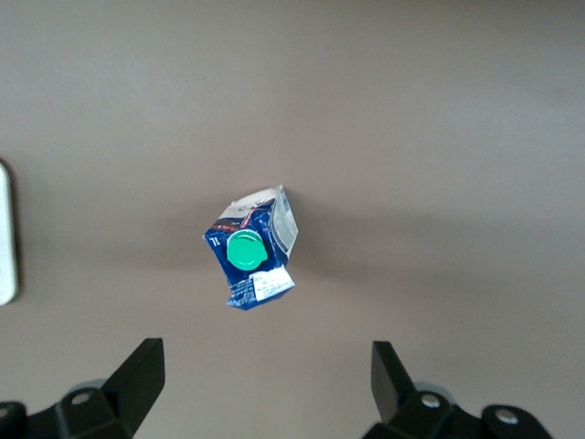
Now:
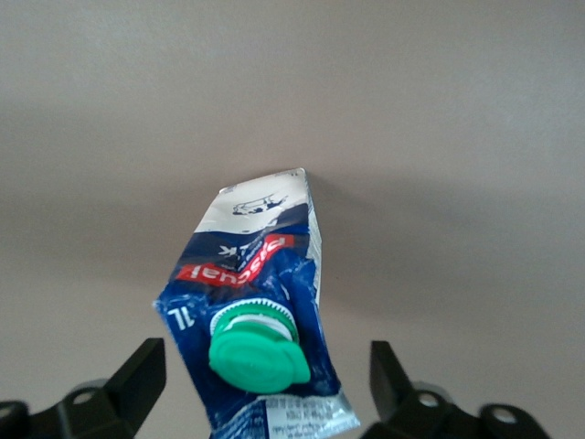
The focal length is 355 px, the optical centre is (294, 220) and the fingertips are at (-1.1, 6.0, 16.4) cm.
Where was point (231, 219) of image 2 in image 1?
[237, 212]
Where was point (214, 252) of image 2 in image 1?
[228, 223]
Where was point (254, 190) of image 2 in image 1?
[251, 199]
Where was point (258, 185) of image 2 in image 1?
[253, 196]
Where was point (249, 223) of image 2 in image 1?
[244, 211]
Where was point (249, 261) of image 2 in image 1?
[244, 222]
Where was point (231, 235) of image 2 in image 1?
[237, 218]
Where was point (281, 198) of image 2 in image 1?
[264, 200]
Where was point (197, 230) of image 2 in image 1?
[220, 218]
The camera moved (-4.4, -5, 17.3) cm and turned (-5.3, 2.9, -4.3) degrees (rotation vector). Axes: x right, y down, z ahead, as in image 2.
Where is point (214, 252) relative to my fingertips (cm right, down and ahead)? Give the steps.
In image 1: (228, 223)
Lens distortion: small
With the camera's turn undone = (228, 223) rotated by (5.3, -2.9, 4.3) degrees = (210, 184)
Parallax in y = 184 - 252 = -68 px
Pixels from centre = 184 - 220 = -36 px
Depth = (focal length * move down - pixels from centre * move ahead) / parallax = (355 * (-5) - (-36) * 17.3) / (-68) = (-1775 - (-622.8)) / (-68) = -1152.2 / (-68) = 16.9 cm
Right of the camera = (x - centre x) * depth / focal length = (214 - 294) * 16.9 / 355 = -3.8 cm
Down from the camera = (y - centre y) * depth / focal length = (252 - 220) * 16.9 / 355 = 1.5 cm
Offset = (right, down, depth) - fingertips = (-3.8, 1.5, 16.9) - (-1.1, 6.0, 16.4) = (-2.7, -4.5, 0.5) cm
Would the fingertips close on that exact spot? no
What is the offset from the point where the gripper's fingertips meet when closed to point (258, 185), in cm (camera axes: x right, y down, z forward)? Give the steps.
In image 1: (253, 196)
Lens distortion: small
With the camera's turn undone = (253, 196) rotated by (5.3, -2.9, 4.3) degrees = (237, 159)
Parallax in y = 159 - 185 = -26 px
Pixels from centre = 159 - 220 = -61 px
Depth = (focal length * move down - pixels from centre * move ahead) / parallax = (355 * (-5) - (-61) * 17.3) / (-26) = (-1775 - (-1055.3)) / (-26) = -719.7 / (-26) = 27.7 cm
Right of the camera = (x - centre x) * depth / focal length = (258 - 294) * 27.7 / 355 = -2.8 cm
Down from the camera = (y - centre y) * depth / focal length = (185 - 220) * 27.7 / 355 = -2.7 cm
Offset = (right, down, depth) - fingertips = (-2.8, -2.7, 27.7) - (-1.1, 6.0, 16.4) = (-1.7, -8.7, 11.3) cm
Would the fingertips close on that exact spot? no
